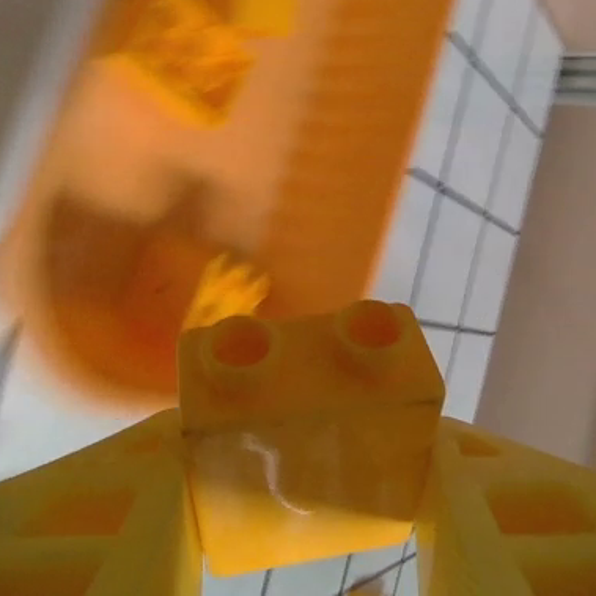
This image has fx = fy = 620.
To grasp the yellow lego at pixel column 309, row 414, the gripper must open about 0.031 metres.
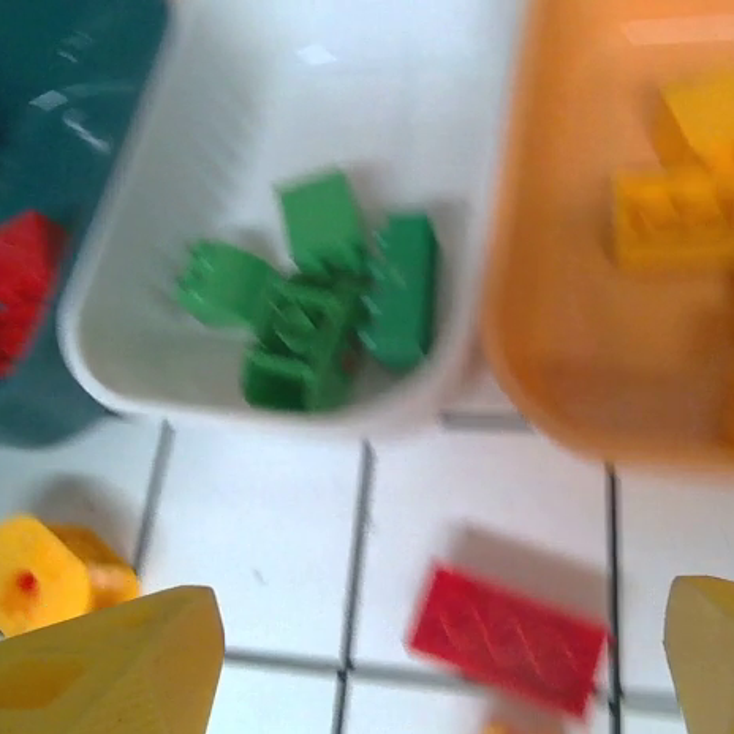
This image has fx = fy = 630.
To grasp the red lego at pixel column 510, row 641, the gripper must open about 0.030 metres.
